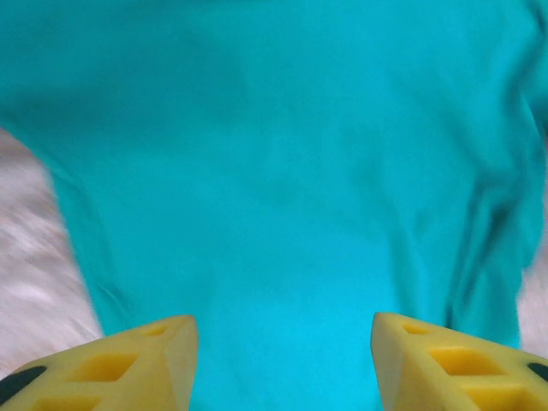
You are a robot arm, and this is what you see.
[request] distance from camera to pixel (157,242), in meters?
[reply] 0.197 meters.
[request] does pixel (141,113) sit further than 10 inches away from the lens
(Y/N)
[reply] N.
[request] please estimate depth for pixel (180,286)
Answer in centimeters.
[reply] 20.3 centimeters.
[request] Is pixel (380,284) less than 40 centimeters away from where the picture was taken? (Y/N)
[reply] Y.
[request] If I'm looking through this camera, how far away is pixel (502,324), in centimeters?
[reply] 29.4 centimeters.
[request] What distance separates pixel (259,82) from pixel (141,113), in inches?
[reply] 2.9 inches.
